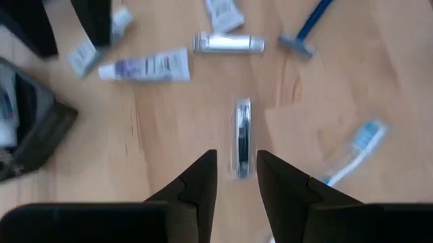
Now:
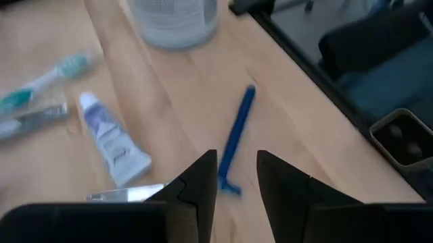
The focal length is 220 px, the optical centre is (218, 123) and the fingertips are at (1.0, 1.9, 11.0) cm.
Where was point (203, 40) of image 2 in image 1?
out of view
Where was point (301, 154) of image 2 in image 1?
[375, 38]
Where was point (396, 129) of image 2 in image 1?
out of view
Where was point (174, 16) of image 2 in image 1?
out of view
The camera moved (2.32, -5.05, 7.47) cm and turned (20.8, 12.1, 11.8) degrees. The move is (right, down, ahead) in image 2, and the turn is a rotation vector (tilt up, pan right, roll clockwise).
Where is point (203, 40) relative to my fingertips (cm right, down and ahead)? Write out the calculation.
Match in image 1: out of view, so can't triangulate
Depth ≈ 26.9 cm
Right of the camera ≈ -1.9 cm
Down from the camera ≈ -10.3 cm
From the fingertips = (right, down, depth) − fingertips = (-1.9, -10.3, 26.9) − (1.0, 1.9, 11.0) = (-2.9, -12.2, 15.9) cm
Between the fingers? no
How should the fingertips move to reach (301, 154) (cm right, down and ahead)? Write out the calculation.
Match in image 1: (375, 38)
Lens distortion: small
Without the rotation = (375, 38) rotated by (-20.8, -12.1, -11.8) degrees = (295, 105)
Parallax in y = 105 − 154 = -49 px
Pixels from centre = 105 − 123 = -18 px
Depth = (focal length × move down − pixels from centre × move ahead) / parallax = (220 × (-5.05) − (-18) × 7.47) / (-49) = (-1111 − (-134.46)) / (-49) = -976.54 / (-49) = 19.9 cm
Right of the camera = (x − centre x) × depth / focal length = (301 − 218) × 19.9 / 220 = 7.5 cm
Down from the camera = (y − centre y) × depth / focal length = (154 − 123) × 19.9 / 220 = 2.8 cm
From the fingertips = (right, down, depth) − fingertips = (7.5, 2.8, 19.9) − (1.0, 1.9, 11.0) = (6.5, 0.9, 8.9) cm
Between the fingers? no
